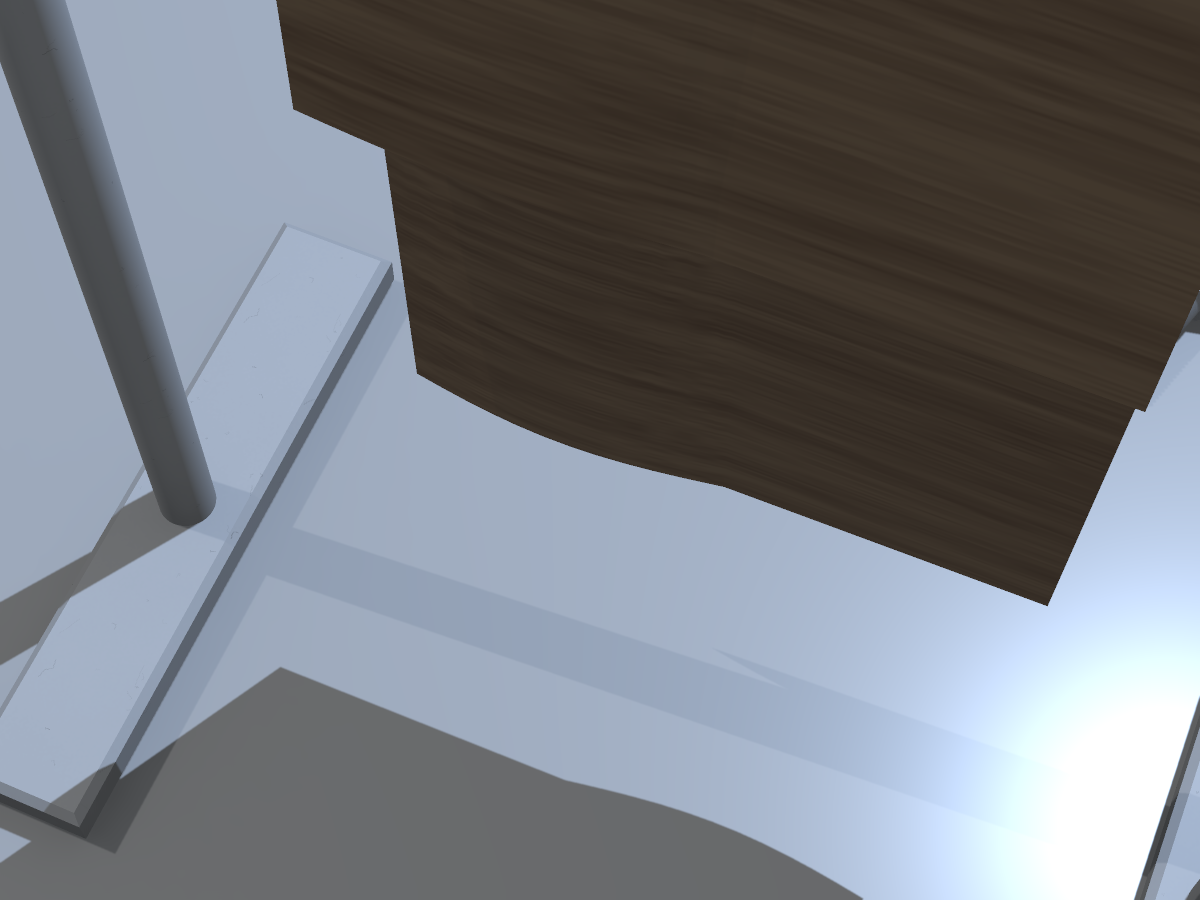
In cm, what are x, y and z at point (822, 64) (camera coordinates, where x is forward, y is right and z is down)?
(29.4, 2.8, -4.9)

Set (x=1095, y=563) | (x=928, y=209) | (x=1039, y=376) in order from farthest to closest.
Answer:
(x=1095, y=563) → (x=1039, y=376) → (x=928, y=209)

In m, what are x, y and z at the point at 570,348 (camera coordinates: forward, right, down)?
(0.429, -0.005, -0.019)

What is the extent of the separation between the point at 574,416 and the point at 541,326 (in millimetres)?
31

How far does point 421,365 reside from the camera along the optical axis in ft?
1.533

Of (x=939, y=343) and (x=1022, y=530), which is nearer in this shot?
(x=939, y=343)

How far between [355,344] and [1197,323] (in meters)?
0.212

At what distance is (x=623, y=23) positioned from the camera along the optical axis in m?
0.301

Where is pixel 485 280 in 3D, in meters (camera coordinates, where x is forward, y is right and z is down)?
(0.421, -0.021, -0.031)

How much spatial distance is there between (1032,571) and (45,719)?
0.224 metres

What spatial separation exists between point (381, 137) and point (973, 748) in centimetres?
24.7

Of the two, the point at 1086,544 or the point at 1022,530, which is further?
the point at 1086,544

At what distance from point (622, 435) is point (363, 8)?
14.8cm

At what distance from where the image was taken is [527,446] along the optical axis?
0.565 m

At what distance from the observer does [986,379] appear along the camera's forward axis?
1.265ft

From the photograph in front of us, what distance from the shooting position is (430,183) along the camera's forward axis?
401 mm

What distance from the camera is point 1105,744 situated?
53.0cm

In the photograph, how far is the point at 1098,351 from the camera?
321 mm

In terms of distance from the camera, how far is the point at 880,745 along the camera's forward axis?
0.530 meters

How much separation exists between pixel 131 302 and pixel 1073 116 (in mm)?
229

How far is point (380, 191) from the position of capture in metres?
0.600

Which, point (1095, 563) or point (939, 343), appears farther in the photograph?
point (1095, 563)

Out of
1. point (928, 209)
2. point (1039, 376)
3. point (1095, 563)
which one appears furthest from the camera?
point (1095, 563)
